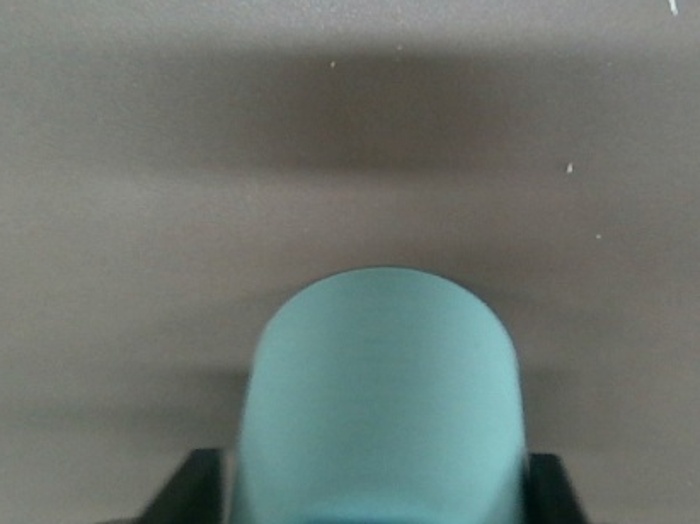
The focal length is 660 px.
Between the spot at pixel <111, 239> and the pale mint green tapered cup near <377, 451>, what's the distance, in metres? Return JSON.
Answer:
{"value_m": 0.099}
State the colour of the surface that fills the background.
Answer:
The background surface is greyish brown.
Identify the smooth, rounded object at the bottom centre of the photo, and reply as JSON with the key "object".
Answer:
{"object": "cup"}
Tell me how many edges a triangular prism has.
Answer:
A triangular prism has nine edges.
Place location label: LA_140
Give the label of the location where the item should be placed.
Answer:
The item should be placed at LA_140.
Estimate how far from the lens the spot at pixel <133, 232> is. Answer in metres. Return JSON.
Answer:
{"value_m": 0.178}
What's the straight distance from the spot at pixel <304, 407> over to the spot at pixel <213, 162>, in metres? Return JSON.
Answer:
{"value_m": 0.069}
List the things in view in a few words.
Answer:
Cup-like object, dark gripper fingers, plain surface
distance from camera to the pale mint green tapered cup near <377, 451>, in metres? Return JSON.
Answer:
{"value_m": 0.119}
